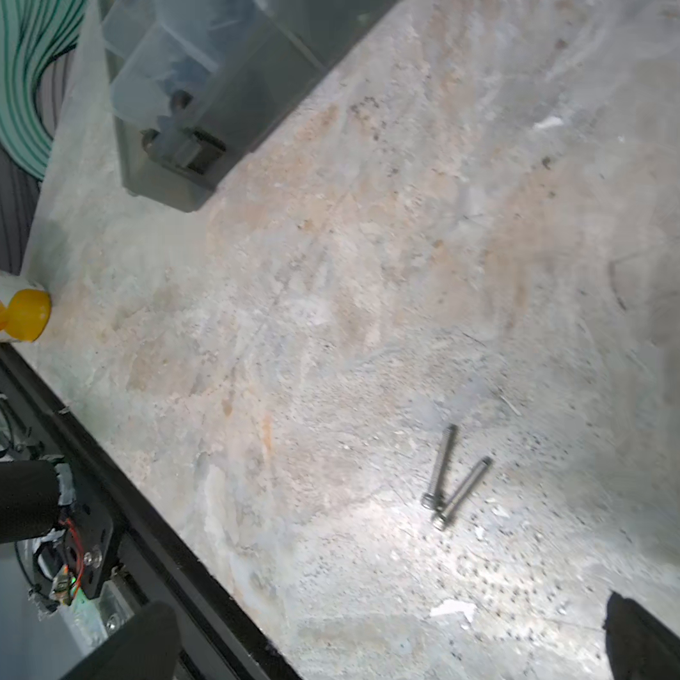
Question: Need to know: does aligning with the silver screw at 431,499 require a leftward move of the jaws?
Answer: no

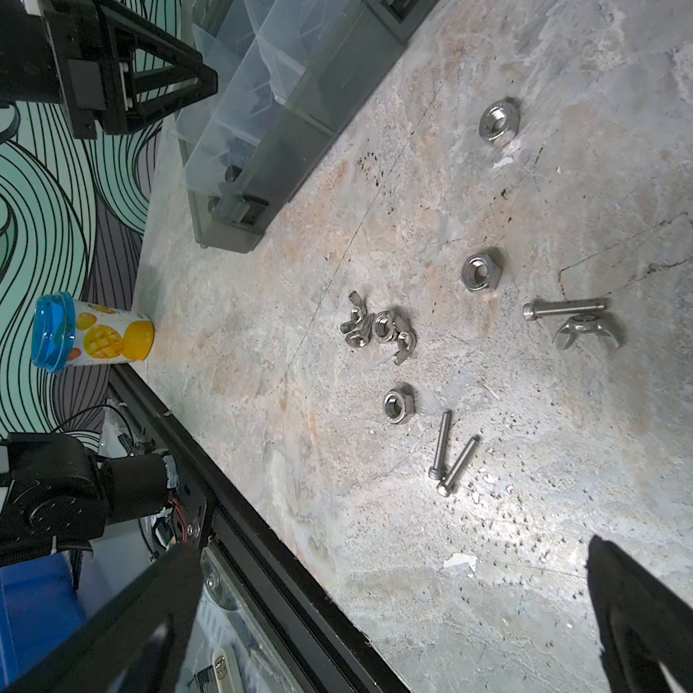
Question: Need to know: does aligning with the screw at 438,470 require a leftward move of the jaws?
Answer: no

